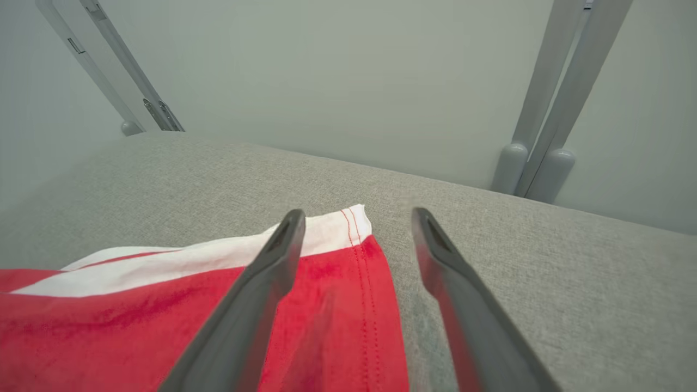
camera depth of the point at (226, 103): 68.4 centimeters
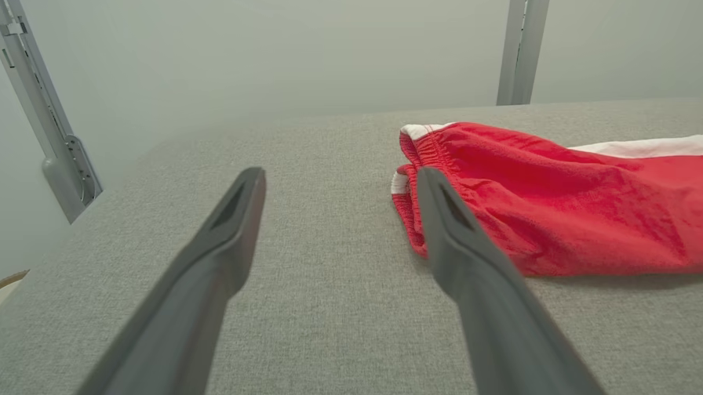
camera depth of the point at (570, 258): 25.3 centimeters
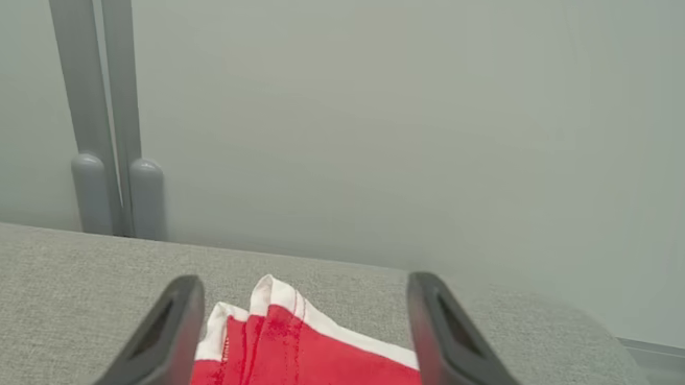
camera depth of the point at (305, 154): 61.4 centimeters
